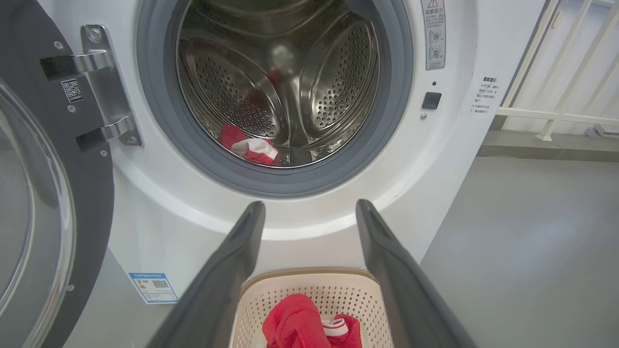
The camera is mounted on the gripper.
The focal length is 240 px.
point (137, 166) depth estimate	32.6 centimeters
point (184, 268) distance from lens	43.5 centimeters
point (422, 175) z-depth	36.4 centimeters
